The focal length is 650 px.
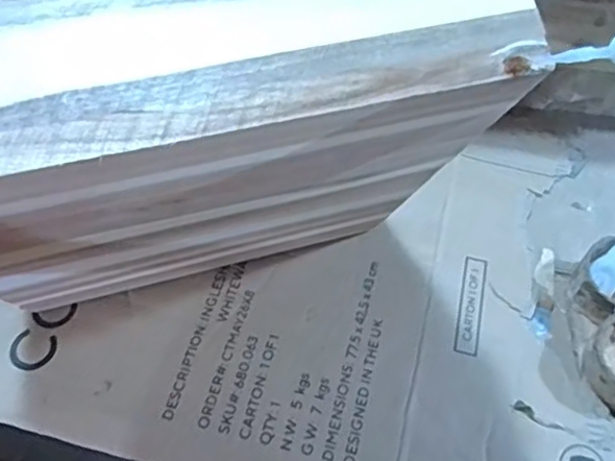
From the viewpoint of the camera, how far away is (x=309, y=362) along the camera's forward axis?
0.623 metres

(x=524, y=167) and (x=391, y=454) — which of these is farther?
(x=524, y=167)

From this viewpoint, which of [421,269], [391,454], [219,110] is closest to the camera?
[219,110]

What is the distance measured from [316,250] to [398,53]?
402mm

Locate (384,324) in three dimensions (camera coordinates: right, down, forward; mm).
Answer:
(76, 93, 644)

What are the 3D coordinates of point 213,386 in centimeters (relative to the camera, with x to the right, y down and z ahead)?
(-8.6, 14.3, 60.9)

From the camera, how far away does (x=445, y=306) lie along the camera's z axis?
2.148 feet

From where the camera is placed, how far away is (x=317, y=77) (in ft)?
0.984

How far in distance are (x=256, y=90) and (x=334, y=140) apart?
6.3 cm

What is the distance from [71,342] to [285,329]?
0.203m

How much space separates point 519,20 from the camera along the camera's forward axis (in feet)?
1.054

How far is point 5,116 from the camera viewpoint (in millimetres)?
276

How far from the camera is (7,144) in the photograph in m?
0.273

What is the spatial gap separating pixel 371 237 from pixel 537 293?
0.181m

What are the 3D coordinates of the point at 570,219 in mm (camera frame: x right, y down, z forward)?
(297, -12, 721)

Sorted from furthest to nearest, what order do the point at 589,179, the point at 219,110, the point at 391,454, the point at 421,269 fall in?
1. the point at 589,179
2. the point at 421,269
3. the point at 391,454
4. the point at 219,110

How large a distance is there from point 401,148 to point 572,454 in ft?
1.152

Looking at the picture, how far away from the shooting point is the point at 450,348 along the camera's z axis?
63.0 cm

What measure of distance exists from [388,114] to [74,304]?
0.439 m

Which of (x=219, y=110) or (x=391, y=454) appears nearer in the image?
(x=219, y=110)

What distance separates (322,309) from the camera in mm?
653

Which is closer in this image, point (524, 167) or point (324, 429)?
point (324, 429)

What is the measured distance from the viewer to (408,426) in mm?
592
